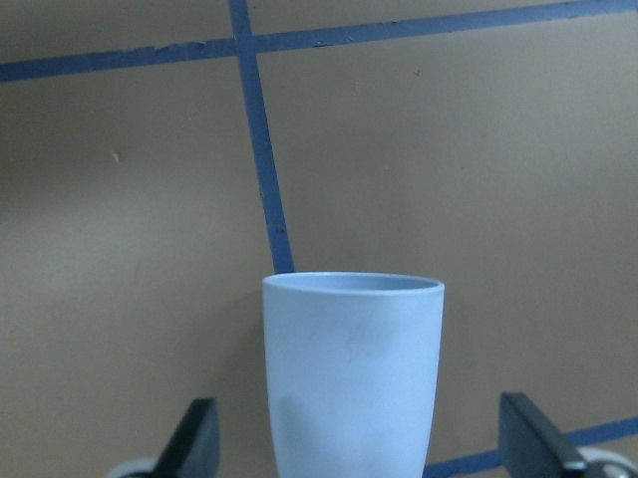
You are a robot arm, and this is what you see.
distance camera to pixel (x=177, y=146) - 23.8 centimetres.
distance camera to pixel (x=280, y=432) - 18.5 centimetres.
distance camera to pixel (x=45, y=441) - 22.2 centimetres.
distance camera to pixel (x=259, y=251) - 23.9 centimetres.
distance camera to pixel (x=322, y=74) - 24.9 centimetres.
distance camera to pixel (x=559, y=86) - 26.5 centimetres.
